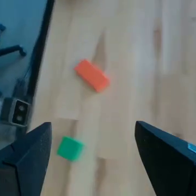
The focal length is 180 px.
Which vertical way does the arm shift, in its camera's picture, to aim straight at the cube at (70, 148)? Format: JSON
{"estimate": "down"}
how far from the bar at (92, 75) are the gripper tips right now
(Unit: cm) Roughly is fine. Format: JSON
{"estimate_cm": 21}
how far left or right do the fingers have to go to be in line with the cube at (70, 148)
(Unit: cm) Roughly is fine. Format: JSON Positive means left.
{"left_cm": 2}
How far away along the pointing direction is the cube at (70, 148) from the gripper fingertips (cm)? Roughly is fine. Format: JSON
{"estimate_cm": 13}
